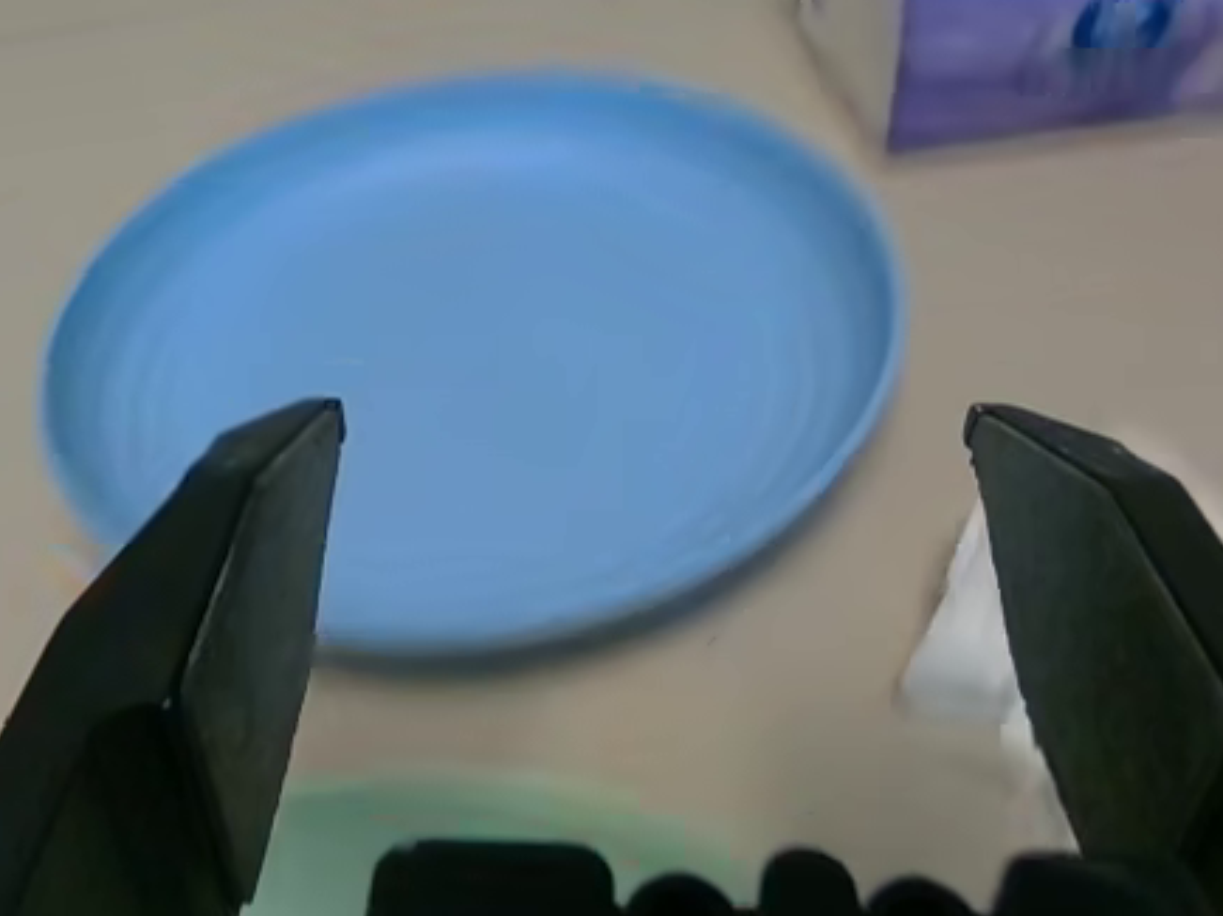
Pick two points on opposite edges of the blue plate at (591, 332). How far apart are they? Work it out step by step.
Actual span ~ 17.8 cm
Endpoints: (61, 478), (890, 251)
Apparent span = sqrt((890 - 61)**2 + (478 - 251)**2) = 860 px
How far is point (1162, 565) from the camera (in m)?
0.09
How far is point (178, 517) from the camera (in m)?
0.09
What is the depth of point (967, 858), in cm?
16.4
